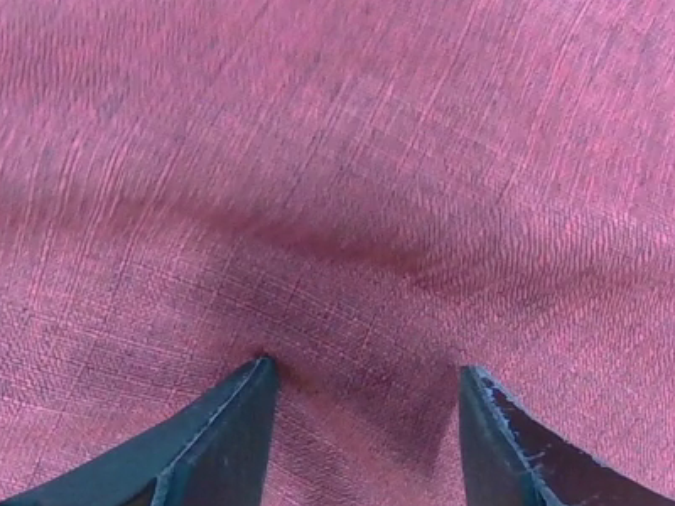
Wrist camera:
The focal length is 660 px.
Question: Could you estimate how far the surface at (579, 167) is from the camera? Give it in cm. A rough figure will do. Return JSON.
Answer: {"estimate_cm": 14}

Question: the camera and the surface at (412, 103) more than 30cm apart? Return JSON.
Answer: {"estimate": false}

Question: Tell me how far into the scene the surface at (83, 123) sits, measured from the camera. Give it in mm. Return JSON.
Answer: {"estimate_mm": 137}

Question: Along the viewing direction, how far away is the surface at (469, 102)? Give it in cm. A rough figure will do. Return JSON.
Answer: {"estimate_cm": 14}

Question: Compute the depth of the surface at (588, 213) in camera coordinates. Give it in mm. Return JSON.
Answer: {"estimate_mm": 147}

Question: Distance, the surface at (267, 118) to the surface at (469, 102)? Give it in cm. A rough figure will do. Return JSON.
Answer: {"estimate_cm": 4}

